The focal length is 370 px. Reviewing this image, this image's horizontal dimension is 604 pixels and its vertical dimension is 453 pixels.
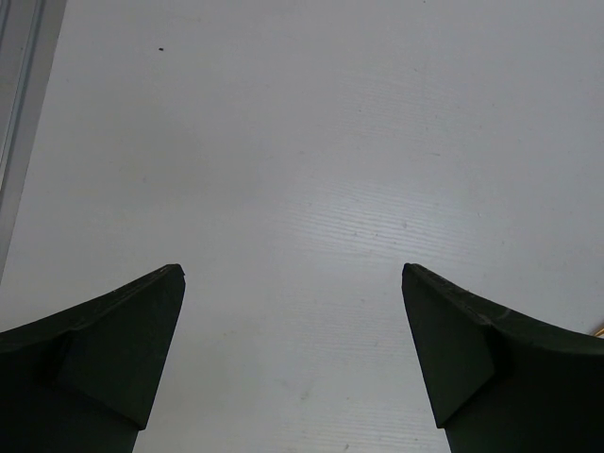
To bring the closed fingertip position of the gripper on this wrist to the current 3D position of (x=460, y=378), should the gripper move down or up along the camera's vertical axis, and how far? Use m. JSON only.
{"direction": "down", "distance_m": 0.022}

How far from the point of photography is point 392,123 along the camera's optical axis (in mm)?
399

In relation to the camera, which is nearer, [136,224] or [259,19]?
[136,224]

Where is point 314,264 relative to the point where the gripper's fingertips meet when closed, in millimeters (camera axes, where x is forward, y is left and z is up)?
(219, -16, -16)

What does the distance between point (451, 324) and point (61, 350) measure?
9.5 cm

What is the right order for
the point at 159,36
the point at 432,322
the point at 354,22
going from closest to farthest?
the point at 432,322
the point at 159,36
the point at 354,22

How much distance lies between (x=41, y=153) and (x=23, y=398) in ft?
1.136

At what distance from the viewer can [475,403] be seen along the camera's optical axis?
0.088 m

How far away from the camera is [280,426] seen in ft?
1.134

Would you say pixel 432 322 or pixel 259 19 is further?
pixel 259 19

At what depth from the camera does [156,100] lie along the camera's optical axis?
36.0 cm

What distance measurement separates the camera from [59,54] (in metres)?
0.350

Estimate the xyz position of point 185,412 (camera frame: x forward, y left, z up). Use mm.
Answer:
(333, 108, -165)

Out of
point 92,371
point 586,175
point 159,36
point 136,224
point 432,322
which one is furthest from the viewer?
point 586,175

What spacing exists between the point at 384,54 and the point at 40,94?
353 mm

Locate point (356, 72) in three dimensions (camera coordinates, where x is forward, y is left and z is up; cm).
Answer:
(39.9, -5.6, 17.3)

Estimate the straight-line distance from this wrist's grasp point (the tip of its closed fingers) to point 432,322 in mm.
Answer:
58

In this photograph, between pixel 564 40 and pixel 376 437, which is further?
pixel 564 40

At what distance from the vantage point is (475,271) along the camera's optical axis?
0.396m

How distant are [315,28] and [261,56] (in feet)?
0.226

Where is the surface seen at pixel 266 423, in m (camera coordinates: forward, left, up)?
(0.344, 0.036, -0.179)

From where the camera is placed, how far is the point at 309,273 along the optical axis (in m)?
0.366

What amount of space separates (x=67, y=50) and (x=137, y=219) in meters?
0.178

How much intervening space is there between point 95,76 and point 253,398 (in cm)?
34.2

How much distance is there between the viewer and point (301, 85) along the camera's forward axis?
387 millimetres

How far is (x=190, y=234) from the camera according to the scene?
1.152ft

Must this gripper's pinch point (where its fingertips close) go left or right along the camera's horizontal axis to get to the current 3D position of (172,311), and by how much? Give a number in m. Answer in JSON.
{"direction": "left", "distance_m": 0.044}
